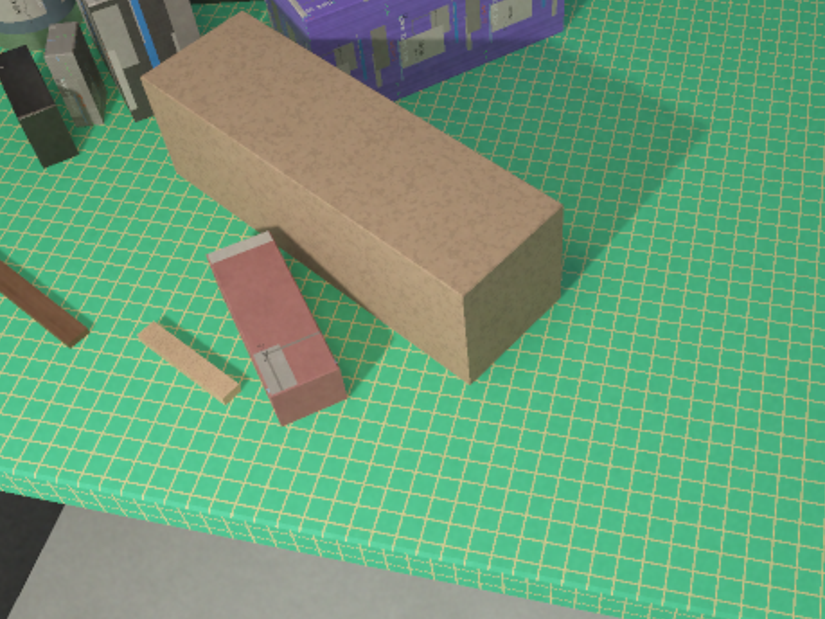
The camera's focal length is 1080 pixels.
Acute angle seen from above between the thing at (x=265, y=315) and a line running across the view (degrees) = 66
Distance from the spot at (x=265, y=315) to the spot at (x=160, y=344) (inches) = 3
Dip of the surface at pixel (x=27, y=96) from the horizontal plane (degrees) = 0
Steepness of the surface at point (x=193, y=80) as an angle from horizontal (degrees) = 0
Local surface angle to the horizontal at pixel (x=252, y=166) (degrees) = 89
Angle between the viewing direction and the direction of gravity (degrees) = 37
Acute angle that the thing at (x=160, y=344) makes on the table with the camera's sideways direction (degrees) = 41
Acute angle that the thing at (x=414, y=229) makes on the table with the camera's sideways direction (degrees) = 44
